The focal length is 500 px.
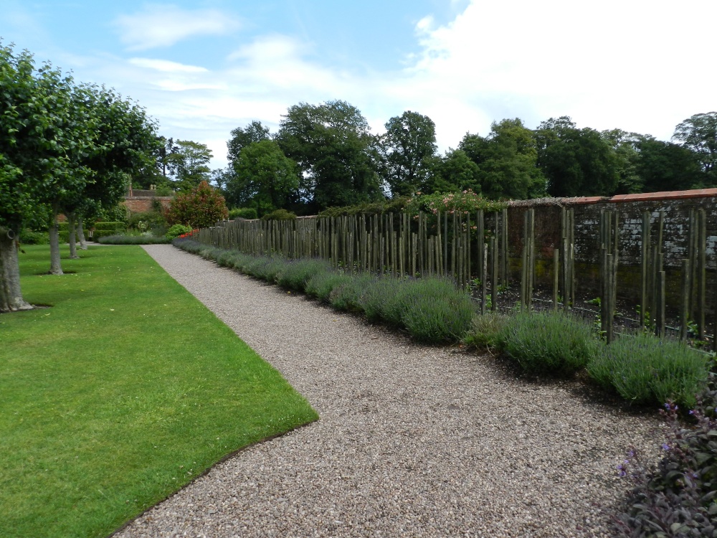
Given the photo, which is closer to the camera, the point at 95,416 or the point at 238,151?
the point at 95,416

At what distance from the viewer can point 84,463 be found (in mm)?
3484

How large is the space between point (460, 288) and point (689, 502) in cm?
529

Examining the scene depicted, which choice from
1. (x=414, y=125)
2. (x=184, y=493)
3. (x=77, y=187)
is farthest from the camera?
(x=414, y=125)

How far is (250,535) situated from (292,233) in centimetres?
1291

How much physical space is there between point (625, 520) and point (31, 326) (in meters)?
8.89

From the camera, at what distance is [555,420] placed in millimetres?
3871

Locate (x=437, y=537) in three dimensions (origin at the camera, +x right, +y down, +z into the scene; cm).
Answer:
(41, 140, 258)

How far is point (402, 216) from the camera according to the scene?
37.0 feet

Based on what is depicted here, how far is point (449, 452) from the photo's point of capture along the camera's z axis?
136 inches

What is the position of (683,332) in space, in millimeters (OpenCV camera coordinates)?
(2807, 548, 4277)

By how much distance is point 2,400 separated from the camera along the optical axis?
4727 millimetres

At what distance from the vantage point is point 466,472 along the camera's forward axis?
3.19 m

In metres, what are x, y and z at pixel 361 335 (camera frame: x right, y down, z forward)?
(0.04, 0.96, 7.15)

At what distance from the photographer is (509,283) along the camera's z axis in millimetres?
9195

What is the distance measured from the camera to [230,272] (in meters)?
16.6

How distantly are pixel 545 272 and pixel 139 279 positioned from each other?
37.8 ft

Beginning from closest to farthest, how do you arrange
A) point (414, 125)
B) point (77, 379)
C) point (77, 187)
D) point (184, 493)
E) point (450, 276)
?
1. point (184, 493)
2. point (77, 379)
3. point (450, 276)
4. point (77, 187)
5. point (414, 125)

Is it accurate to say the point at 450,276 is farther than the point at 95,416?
Yes

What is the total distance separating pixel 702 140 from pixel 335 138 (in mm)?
34170

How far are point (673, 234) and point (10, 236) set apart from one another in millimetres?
11276

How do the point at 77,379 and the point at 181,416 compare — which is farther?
the point at 77,379

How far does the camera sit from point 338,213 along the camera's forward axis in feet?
58.2
